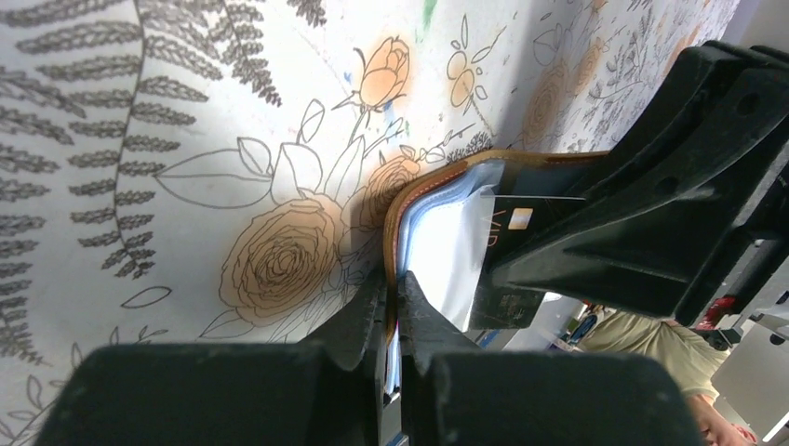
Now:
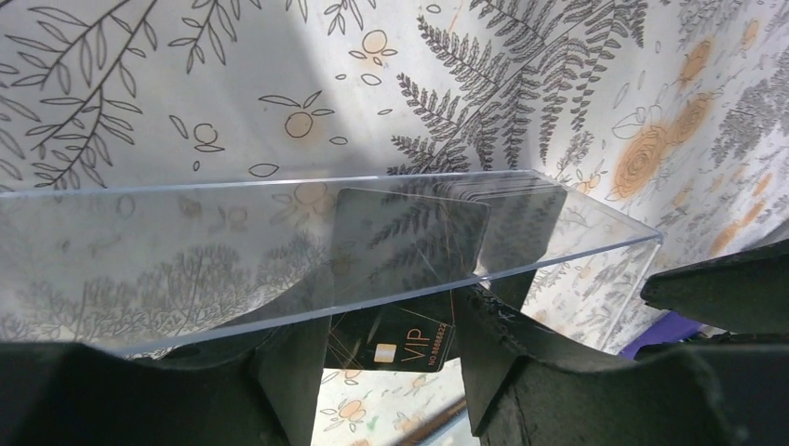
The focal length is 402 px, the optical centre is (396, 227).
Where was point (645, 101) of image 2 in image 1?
out of view
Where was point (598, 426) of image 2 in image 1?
on the gripper
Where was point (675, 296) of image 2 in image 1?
moved
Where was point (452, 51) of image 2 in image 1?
out of view
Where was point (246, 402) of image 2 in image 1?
on the gripper
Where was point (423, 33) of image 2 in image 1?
out of view
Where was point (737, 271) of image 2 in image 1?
moved
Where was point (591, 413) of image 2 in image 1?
on the gripper
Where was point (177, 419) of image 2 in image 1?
on the gripper
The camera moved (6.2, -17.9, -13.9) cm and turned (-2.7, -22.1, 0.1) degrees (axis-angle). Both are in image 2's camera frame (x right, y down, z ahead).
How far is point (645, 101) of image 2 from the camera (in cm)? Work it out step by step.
Match in image 1: out of view, so can't triangulate
Depth by eye ≈ 20.2 cm
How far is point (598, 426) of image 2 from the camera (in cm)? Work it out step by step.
Match in image 1: it moves with the camera, so can't triangulate
Depth by eye ≈ 4.6 cm
